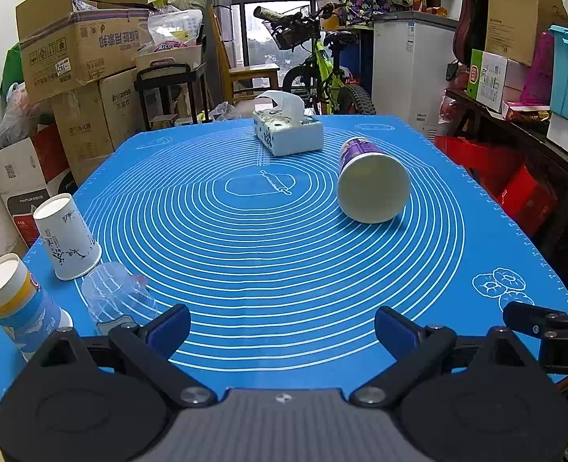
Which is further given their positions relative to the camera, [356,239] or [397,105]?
[397,105]

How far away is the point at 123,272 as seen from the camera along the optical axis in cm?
20.9

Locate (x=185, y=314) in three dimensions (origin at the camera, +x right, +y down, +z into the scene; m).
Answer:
(-0.045, 0.038, 0.128)

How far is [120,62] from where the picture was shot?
739mm

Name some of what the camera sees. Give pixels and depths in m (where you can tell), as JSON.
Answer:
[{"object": "purple-and-white paper cup", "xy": [371, 184], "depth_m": 0.298}, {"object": "tissue box", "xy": [287, 134], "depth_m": 0.458}, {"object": "inverted white printed cup", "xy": [66, 238], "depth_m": 0.247}, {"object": "inverted blue-and-yellow cup", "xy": [18, 304]}, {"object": "clear plastic cup", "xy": [116, 296]}, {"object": "blue mat", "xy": [268, 256], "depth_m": 0.287}]

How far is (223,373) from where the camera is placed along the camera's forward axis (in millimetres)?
190

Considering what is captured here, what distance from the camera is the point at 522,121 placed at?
0.68m

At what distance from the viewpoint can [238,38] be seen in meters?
2.50

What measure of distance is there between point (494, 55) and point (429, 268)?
999 mm

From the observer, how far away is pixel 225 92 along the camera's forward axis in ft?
5.88

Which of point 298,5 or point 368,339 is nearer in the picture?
point 368,339

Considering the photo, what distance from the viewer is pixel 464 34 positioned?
887 millimetres

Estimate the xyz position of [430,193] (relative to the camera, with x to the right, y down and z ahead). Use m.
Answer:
(0.201, -0.053, 0.374)

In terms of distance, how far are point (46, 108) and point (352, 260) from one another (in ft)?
3.61

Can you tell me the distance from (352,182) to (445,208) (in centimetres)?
14.7

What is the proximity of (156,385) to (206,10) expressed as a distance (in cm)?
197.6

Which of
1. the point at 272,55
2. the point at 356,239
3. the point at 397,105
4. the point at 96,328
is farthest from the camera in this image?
the point at 272,55

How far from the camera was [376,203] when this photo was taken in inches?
12.16
